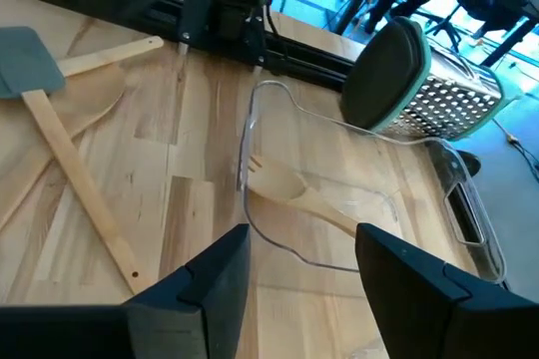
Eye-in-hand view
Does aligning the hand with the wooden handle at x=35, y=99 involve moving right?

No.

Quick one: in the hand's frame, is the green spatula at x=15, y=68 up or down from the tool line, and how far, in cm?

4.8 cm up.

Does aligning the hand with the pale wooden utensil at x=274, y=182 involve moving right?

No.

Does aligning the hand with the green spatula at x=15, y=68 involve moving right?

No.

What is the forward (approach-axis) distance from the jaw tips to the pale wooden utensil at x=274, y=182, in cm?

23.8 cm.

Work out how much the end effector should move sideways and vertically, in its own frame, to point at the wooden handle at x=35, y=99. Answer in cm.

23.4 cm left / 2.2 cm up.

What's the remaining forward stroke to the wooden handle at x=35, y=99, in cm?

20.5 cm.

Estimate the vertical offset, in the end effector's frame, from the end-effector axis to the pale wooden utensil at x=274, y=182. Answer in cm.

7.4 cm down.

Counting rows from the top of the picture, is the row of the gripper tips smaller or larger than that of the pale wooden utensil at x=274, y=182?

Larger.

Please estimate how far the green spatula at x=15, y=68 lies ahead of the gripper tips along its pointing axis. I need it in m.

0.219 m.

